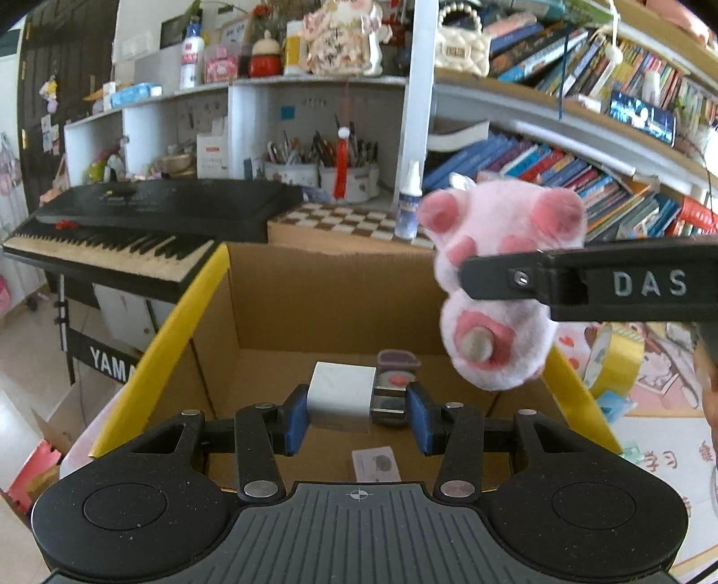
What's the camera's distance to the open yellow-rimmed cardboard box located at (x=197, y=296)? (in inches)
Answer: ~8.2 in
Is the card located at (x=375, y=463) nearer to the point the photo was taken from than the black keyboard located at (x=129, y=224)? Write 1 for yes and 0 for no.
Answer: 1
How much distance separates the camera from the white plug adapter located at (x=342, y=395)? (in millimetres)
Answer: ~130 mm
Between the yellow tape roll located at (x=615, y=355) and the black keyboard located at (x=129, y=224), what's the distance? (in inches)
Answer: ~32.6 in
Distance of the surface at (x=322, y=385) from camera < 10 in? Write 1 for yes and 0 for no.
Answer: 1
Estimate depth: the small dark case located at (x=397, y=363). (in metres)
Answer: ~0.268 m
